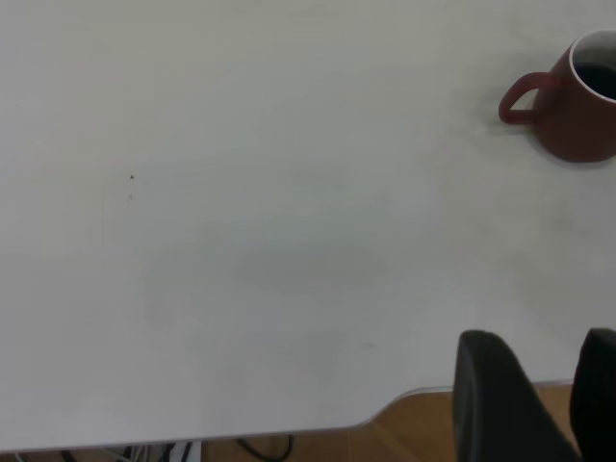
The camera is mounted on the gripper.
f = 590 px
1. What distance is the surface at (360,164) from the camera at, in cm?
55.1 centimeters.
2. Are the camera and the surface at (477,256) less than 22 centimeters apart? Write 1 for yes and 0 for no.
0
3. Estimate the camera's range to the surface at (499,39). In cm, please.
61.3 centimeters.
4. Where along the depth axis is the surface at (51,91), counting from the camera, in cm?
59.1 centimeters.
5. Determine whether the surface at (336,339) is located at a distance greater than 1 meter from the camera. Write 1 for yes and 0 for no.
0
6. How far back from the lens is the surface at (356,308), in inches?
19.3 inches.
